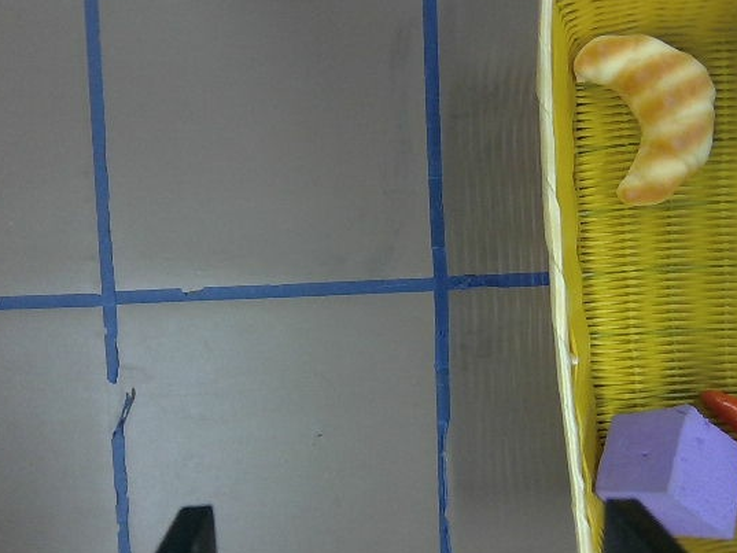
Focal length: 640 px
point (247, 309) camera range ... 46.7 cm.
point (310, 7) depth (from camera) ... 45.6 cm.
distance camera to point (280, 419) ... 47.1 cm.
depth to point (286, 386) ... 46.9 cm.
